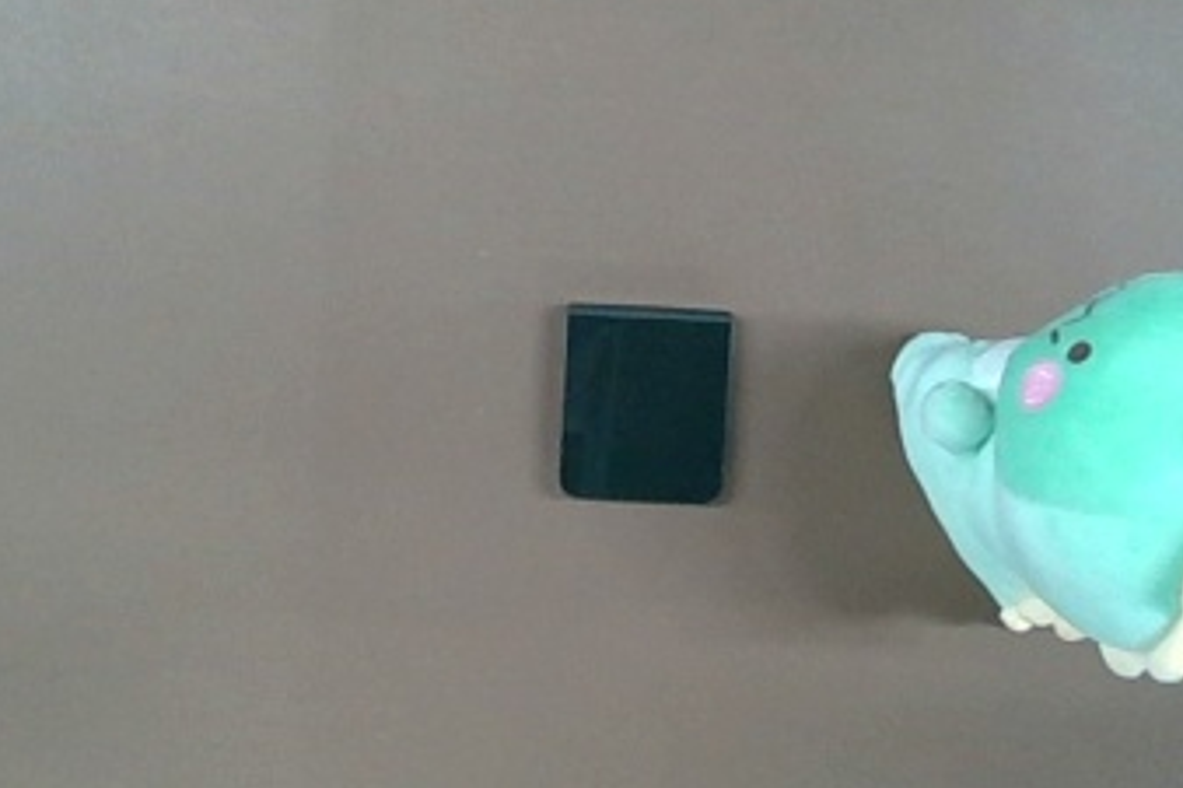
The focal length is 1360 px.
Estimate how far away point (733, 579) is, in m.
0.607
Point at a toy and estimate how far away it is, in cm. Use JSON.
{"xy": [1125, 460], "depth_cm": 41.9}
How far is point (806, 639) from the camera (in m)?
0.609
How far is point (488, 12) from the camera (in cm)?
58.6
